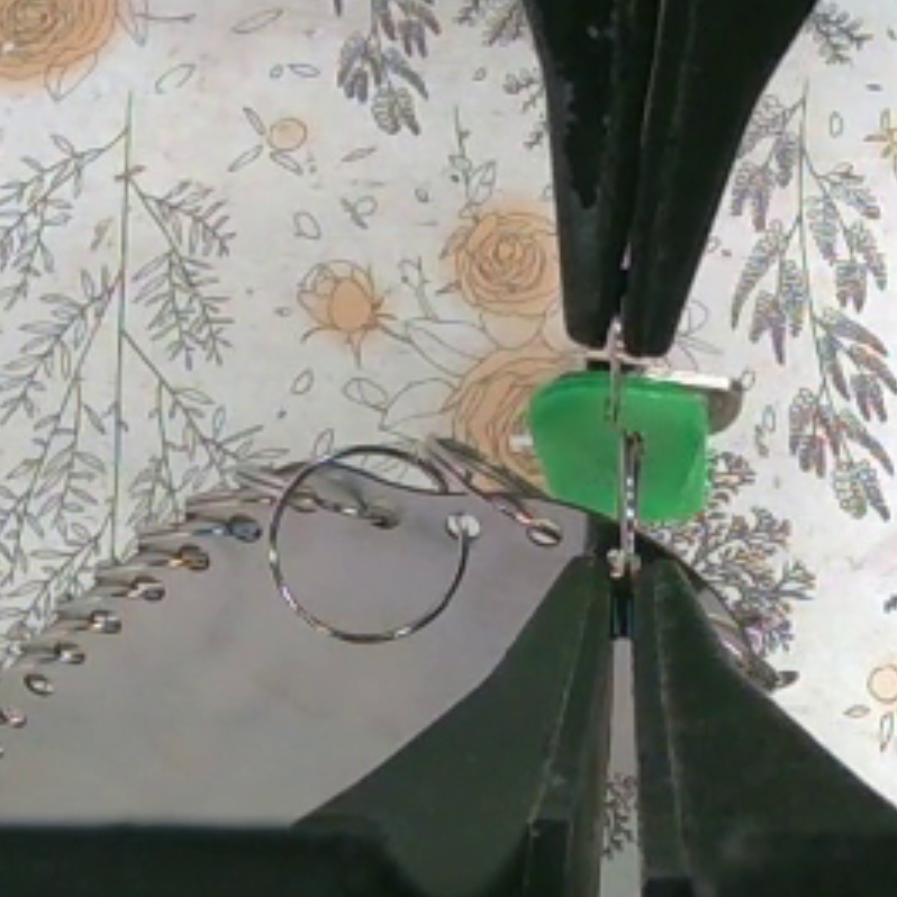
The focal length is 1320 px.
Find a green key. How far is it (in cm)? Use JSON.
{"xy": [578, 436], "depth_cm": 14.9}
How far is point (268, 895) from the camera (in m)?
0.034
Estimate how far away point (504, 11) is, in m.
0.323
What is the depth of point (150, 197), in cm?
30.5
